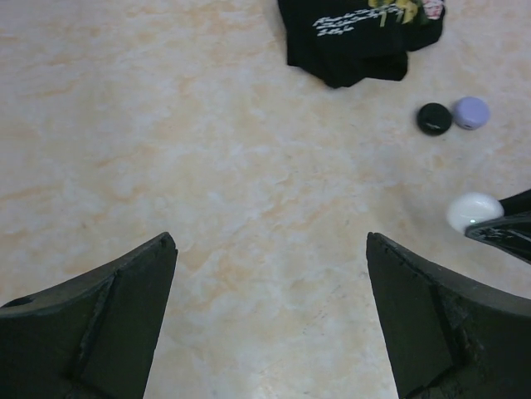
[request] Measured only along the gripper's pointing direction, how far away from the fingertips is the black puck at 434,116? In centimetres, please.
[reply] Approx. 29.7 cm.
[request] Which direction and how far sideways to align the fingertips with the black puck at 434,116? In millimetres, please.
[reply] 225 mm right or so.
